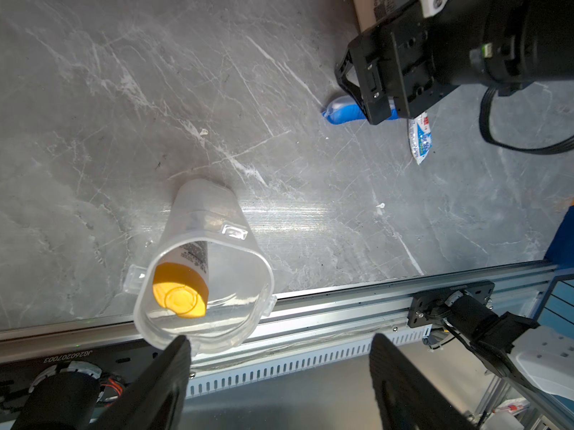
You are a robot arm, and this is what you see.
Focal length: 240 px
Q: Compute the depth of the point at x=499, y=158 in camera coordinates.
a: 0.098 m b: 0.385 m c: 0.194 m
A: b
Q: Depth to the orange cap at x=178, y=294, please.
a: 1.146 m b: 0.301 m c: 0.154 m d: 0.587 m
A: c
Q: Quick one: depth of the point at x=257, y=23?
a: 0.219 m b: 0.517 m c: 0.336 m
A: a
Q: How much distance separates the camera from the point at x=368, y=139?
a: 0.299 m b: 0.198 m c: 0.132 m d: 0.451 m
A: a
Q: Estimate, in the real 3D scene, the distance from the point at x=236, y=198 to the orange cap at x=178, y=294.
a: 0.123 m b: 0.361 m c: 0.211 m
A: a
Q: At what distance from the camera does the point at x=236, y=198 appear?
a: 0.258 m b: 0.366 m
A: a
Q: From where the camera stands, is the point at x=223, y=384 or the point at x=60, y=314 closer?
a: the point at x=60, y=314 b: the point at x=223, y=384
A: a
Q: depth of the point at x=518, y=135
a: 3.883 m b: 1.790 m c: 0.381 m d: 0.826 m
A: c
